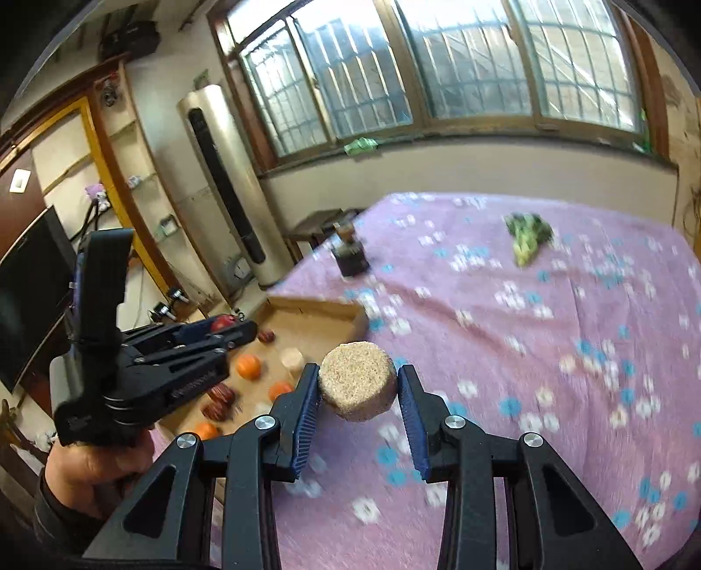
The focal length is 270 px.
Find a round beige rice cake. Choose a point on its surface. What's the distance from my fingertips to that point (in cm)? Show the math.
Where the fingertips would meet: pixel (359, 376), depth ≈ 12.9 cm
Round beige rice cake: pixel (356, 375), depth ≈ 10.7 cm
Forward = object depth - fingertip depth = 10.7 - 12.9 = -2.2 cm
Right of the fingertips ≈ -0.2 cm
Down from the fingertips ≈ -0.7 cm
Straight-line distance = sqrt(forward^2 + right^2 + down^2) = sqrt((-2.2)^2 + (-0.2)^2 + (-0.7)^2) = 2.3 cm
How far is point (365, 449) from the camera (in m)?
0.24
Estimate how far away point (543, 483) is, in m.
0.04
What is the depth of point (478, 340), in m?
0.30
